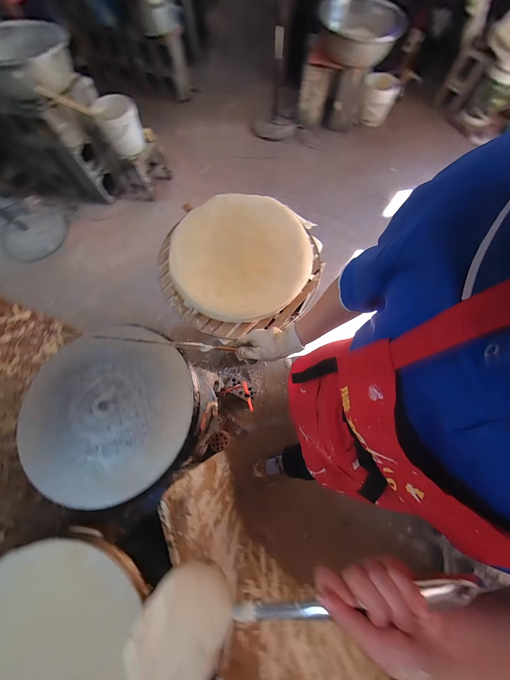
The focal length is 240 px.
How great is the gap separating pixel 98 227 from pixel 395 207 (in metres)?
2.376

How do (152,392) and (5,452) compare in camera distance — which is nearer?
(152,392)

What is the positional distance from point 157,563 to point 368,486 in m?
0.498

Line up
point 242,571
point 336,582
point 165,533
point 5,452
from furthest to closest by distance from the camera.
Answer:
1. point 242,571
2. point 5,452
3. point 165,533
4. point 336,582

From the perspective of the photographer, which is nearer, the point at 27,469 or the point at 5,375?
the point at 27,469

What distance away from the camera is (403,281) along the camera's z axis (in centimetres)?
24.9

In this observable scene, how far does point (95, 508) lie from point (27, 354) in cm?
55.0

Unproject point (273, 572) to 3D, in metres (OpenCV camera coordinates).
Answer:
(0.084, 1.045, 1.061)

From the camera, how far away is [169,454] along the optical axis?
0.501 metres

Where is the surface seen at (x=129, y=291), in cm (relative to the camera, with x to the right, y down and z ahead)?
(-90.0, -34.7, 168.9)

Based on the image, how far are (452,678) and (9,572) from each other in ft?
2.196

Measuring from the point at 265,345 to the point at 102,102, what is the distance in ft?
7.013

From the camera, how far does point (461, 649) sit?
0.659 feet

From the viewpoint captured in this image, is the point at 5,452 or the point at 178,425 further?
the point at 5,452

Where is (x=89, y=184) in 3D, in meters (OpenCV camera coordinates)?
(-1.251, -1.172, 1.779)

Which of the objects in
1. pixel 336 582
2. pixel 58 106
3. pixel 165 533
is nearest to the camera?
pixel 336 582

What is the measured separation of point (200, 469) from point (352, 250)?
1964 mm

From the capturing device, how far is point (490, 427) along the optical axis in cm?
19.0

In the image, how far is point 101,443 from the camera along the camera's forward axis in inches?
19.81

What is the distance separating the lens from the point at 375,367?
27.9 cm

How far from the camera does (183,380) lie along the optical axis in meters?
0.547

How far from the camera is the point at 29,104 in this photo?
1306mm

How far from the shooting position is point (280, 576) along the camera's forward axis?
1.057 meters
